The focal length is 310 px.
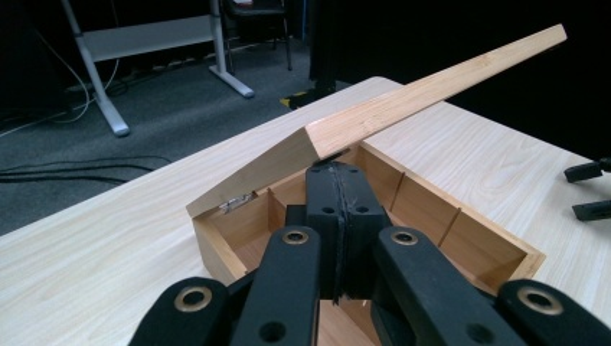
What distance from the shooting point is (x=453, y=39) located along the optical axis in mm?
1070

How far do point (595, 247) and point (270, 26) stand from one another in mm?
2960

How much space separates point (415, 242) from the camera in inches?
2.78

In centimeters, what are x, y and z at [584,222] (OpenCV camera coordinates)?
(38.1, 6.8, 42.4)

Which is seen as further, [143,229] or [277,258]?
[143,229]

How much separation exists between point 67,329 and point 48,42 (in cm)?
215.9

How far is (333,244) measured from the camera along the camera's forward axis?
8.0 cm

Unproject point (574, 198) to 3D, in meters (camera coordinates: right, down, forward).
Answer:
(0.401, 0.037, 0.463)

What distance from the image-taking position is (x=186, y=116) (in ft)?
5.984

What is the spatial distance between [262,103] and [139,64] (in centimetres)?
98.2

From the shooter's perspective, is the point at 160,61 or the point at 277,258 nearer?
the point at 277,258

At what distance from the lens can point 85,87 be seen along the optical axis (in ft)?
6.449

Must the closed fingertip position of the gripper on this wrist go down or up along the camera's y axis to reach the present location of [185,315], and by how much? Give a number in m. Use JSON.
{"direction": "down", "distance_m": 0.017}

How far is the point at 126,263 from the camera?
1.091 feet

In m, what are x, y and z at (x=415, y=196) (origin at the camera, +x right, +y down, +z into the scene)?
(0.125, 0.027, 0.356)

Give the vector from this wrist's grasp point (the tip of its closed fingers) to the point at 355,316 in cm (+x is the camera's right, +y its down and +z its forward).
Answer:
(3.6, 12.4, 17.3)

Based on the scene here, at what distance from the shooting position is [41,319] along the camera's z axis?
283 millimetres

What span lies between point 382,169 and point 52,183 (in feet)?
4.946

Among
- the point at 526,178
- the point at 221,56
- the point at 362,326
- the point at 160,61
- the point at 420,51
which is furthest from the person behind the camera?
the point at 160,61

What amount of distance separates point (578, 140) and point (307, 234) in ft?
3.550

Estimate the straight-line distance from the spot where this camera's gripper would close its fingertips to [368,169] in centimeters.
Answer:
28.7

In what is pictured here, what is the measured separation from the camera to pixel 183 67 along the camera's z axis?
238.3cm

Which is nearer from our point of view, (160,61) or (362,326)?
(362,326)

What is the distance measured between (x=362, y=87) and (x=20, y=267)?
2.137 feet

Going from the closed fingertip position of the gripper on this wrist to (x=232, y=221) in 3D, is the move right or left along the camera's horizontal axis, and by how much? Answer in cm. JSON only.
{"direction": "left", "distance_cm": 8.4}

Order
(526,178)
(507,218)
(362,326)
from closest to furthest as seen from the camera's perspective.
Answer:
(362,326) → (507,218) → (526,178)

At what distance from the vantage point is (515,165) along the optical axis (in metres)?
0.518
